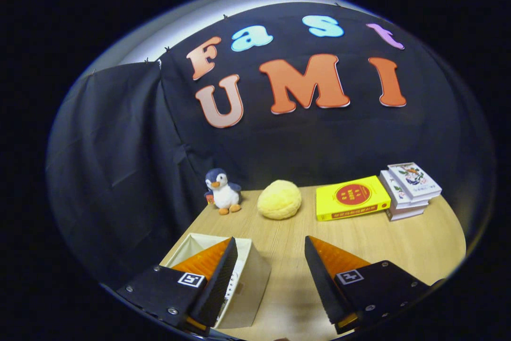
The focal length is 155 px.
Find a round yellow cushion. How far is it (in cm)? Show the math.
Pixel: (279, 199)
Edge pixels: (260, 194), (299, 206)
Apparent span = sqrt((299 - 260)^2 + (206 - 194)^2) = 41 px
Physical span ≈ 14.6 cm
Depth = focal length * physical span / apparent span = 155 * 14.6 / 41 = 55.2 cm
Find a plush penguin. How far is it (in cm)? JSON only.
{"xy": [221, 190], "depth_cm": 64.5}
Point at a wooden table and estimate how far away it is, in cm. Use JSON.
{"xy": [387, 245], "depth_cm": 30.7}
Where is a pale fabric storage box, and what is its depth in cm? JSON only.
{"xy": [250, 280], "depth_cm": 22.9}
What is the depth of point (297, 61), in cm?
48.9
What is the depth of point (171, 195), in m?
0.902
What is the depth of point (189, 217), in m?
0.969
